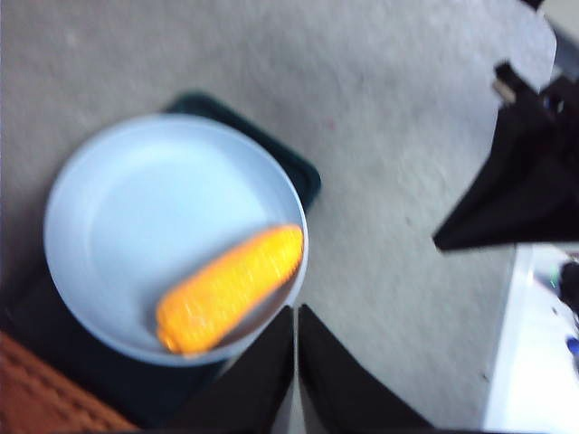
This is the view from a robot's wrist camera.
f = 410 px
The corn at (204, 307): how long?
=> 135 millimeters
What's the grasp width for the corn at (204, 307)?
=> 47 millimeters
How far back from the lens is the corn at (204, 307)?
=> 283 millimeters
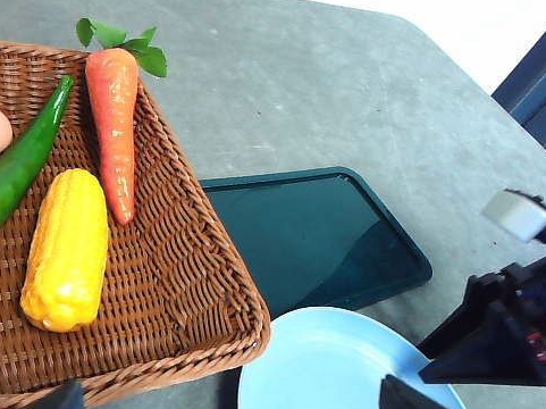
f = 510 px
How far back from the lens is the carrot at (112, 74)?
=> 397 millimeters
